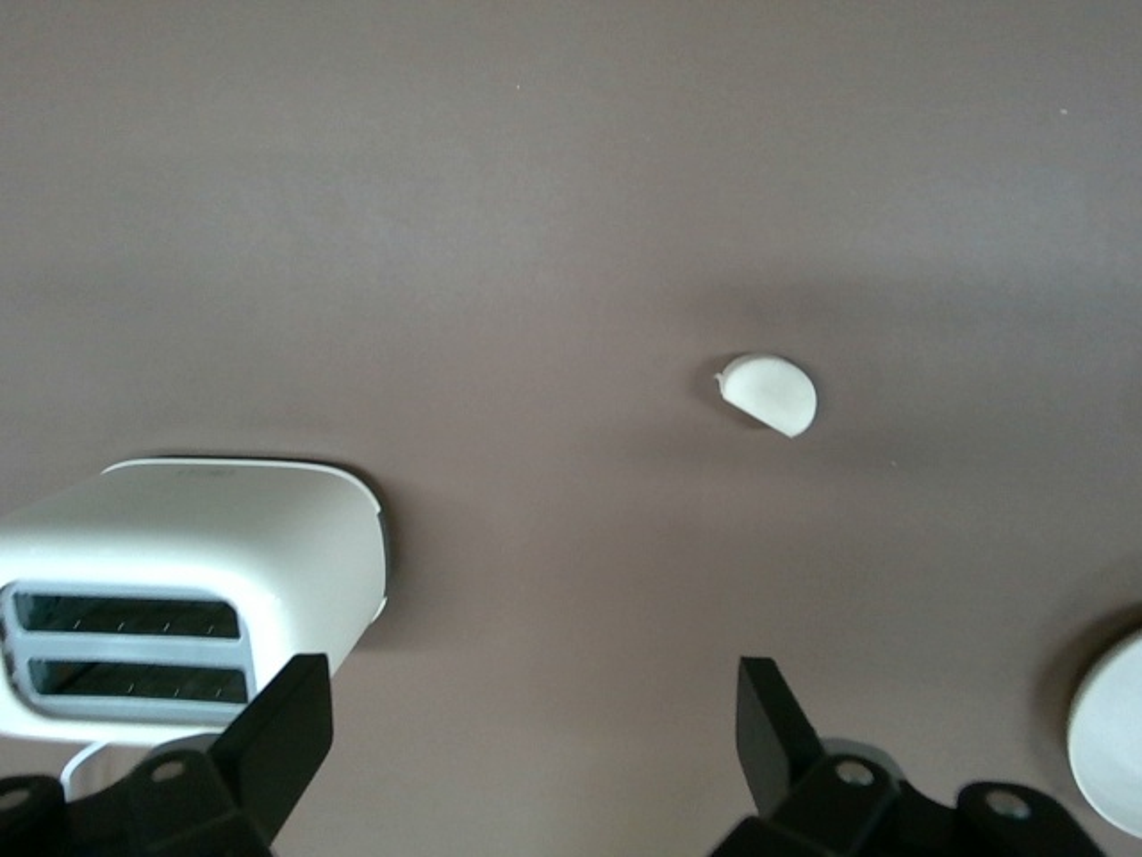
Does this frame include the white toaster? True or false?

true

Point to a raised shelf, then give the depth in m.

I don't see a raised shelf.

